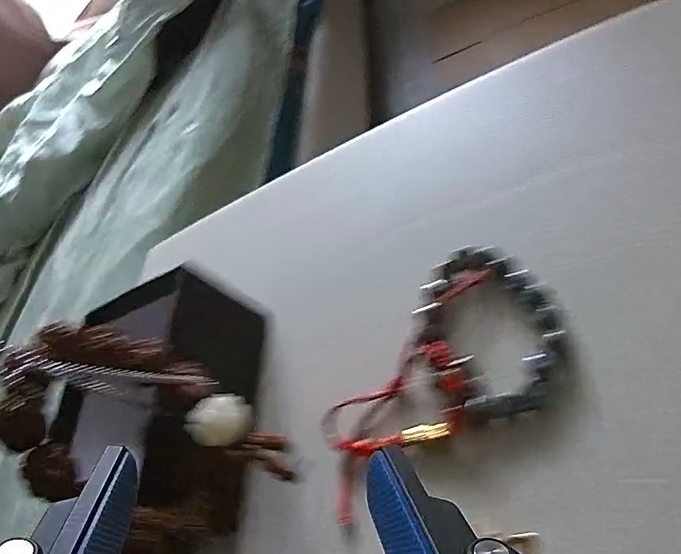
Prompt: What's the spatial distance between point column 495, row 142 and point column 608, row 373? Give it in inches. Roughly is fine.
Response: Around 5 inches, point to point.

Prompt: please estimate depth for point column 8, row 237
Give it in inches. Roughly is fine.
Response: That's 30 inches.

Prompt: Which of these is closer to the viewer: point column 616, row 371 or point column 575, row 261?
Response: That's point column 616, row 371.

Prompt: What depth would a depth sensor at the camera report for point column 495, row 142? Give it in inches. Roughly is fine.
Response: About 8 inches from the camera.

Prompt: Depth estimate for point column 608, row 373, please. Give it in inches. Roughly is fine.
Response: 5 inches.

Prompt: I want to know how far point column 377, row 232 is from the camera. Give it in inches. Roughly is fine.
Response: Roughly 9 inches from the viewpoint.

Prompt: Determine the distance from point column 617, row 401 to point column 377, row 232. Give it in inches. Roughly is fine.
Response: My estimate is 5 inches.

